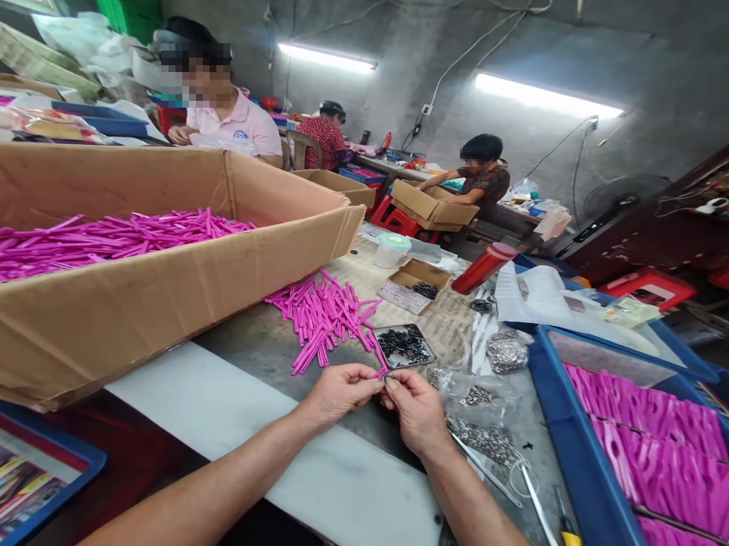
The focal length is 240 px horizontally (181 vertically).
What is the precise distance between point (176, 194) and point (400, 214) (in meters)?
1.341

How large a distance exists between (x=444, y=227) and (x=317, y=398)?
1.458 m

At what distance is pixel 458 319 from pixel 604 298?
555 millimetres

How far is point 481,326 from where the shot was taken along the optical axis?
1.781ft

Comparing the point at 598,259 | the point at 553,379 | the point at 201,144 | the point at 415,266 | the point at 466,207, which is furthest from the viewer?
the point at 598,259

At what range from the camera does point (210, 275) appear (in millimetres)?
229

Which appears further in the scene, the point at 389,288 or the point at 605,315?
the point at 605,315

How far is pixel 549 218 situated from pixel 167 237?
2.348 m

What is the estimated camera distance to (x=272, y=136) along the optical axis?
106.3cm

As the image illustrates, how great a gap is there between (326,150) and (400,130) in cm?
97.9

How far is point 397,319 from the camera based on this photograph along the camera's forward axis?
496 millimetres

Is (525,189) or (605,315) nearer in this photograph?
(605,315)

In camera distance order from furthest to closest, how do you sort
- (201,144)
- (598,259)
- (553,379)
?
(598,259) → (201,144) → (553,379)

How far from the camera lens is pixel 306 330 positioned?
39.7 cm

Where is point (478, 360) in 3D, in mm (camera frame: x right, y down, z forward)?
(223, 225, 454)

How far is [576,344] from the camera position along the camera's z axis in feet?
1.574

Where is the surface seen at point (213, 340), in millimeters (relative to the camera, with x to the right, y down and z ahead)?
(-230, 136, 360)

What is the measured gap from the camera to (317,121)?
6.303 feet

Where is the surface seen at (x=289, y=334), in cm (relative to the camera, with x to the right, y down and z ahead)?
(-12.6, 13.7, 39.7)

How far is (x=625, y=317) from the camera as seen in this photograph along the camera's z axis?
2.184 ft

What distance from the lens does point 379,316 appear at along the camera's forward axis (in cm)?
49.0

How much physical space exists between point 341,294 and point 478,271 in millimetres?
352

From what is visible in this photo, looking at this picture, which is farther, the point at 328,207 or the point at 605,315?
the point at 605,315
